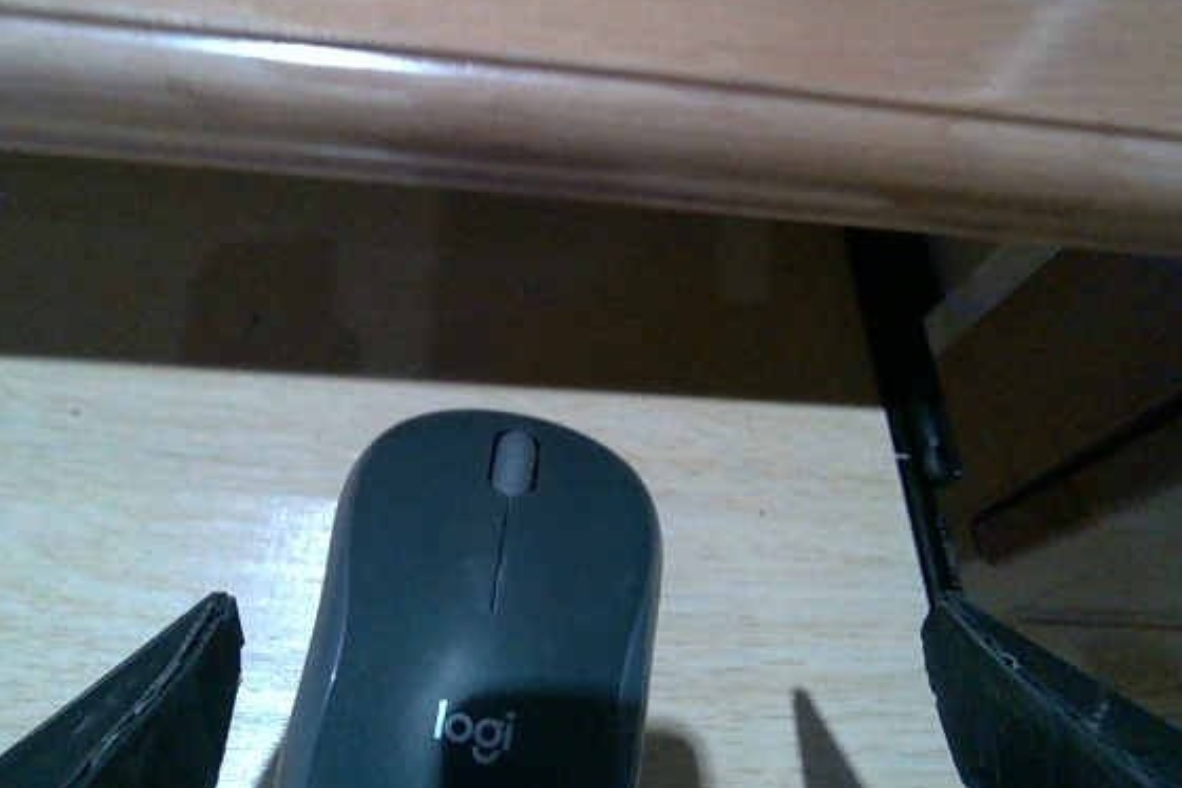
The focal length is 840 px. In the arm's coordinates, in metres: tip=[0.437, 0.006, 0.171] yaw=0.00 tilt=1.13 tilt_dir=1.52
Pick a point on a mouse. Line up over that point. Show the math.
Mouse: at (478, 662)
Going straight down, the gripper lands at: (549, 674)
Error right in the image ≈ -0.010 m
Error up in the image ≈ 0.001 m
Image right, in the arm's axes = (cos(yaw), sin(yaw)) = (cos(0.00), sin(0.00)) = (1.000, 0.000)
Image up, in the arm's axes = (-sin(yaw), cos(yaw)) = (0.000, 1.000)
Move = error right × image right + error up × image up = -0.010 × (1.000, 0.000) + 0.001 × (0.000, 1.000) = (-0.010, 0.001) m
New position = tip + move = (0.437, 0.006) + (-0.010, 0.001) = (0.427, 0.007) m
Distance to move = √((-0.010)² + 0.001²) = 0.010 m
Lined up before moving (within 0.02 m)? 0.010 < 0.02, so yes
